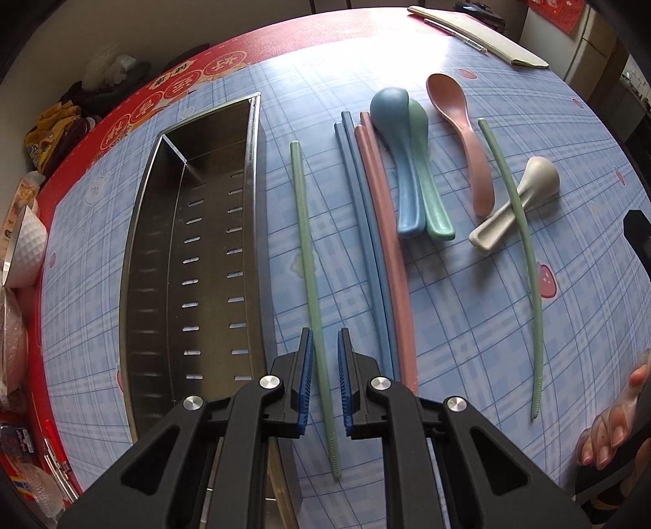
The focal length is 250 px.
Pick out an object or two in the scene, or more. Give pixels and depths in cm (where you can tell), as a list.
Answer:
- blue spoon [397,134]: 15.2 cm
- pink spoon [460,114]: 15.5 cm
- green spoon [424,173]: 14.9 cm
- white bowl [25,248]
- beige spoon [529,183]: 13.0 cm
- perforated metal tray [155,244]: 14.8 cm

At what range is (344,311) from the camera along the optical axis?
5.41 inches

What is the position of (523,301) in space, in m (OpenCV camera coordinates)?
(0.128, 0.020, 0.122)

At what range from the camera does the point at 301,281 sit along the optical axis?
0.145 meters

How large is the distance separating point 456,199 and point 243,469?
0.585 feet

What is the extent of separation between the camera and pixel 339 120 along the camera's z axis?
18.1 cm

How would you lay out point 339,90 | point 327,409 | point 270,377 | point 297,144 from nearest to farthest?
point 270,377 → point 327,409 → point 297,144 → point 339,90

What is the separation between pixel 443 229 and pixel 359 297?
61mm

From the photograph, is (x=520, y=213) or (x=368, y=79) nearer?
(x=520, y=213)

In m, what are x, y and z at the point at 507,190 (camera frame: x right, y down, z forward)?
(0.129, -0.056, 0.134)

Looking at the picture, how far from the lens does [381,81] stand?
0.194 metres

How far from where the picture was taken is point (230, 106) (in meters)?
0.150

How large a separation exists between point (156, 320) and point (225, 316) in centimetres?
5.1

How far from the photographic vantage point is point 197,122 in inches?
6.13

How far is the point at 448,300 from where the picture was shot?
131 mm

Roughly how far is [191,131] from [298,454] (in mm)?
244

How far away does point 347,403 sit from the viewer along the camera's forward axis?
0.075m

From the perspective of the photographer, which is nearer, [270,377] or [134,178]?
[270,377]
